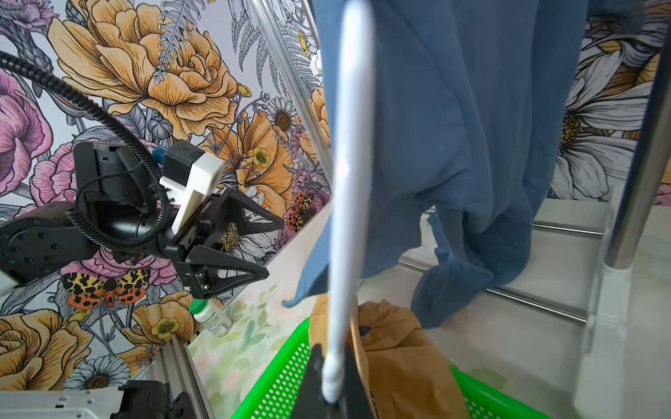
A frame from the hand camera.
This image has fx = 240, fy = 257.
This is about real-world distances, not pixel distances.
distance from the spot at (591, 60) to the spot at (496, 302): 377 mm
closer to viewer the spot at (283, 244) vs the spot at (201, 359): the spot at (201, 359)
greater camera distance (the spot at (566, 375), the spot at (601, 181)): the spot at (601, 181)
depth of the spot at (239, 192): 317 mm
